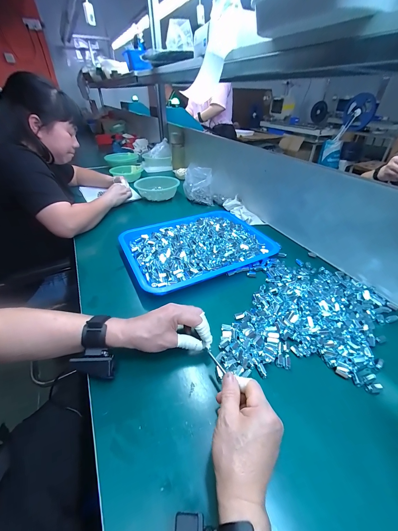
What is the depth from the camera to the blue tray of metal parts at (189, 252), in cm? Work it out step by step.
Opposite edges: (132, 280), (271, 239)
Actual span parallel to the image plane ≈ 41.1 cm
Span in the image = √((271 - 132)² + (280 - 239)²) = 145 px
Focal length ≈ 230 px
Depth = focal length · actual span / span in the image = 230 · 41.1 / 145 = 65.2 cm
